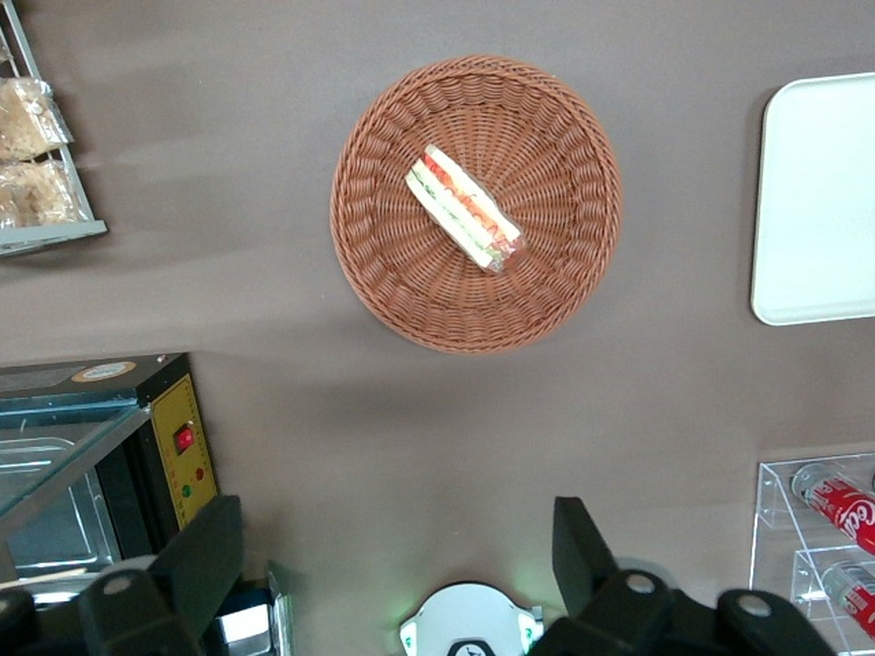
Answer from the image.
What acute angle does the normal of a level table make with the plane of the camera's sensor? 75°
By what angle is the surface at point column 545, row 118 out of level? 60°
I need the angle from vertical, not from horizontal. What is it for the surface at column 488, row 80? 26°
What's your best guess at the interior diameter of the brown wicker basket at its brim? 10.7 inches
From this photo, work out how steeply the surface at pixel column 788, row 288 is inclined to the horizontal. 0°
